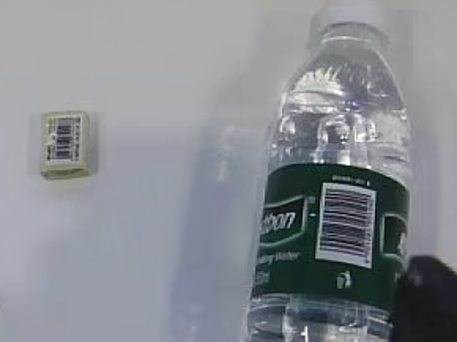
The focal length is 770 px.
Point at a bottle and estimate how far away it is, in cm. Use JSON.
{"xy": [330, 260], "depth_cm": 28.9}
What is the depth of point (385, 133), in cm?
32.2
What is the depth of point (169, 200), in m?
0.368
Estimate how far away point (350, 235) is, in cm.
29.3
